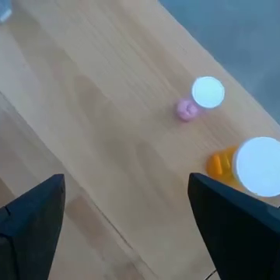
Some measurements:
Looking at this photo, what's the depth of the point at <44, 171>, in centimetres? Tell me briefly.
I'd say 38.4cm.
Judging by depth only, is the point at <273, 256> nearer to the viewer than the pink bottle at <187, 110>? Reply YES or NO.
YES
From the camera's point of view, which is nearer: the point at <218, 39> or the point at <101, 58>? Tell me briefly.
The point at <101, 58> is closest.
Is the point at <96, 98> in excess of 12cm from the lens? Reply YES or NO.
YES
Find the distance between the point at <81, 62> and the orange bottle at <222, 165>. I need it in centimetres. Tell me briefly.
Straight line: 17.7cm.
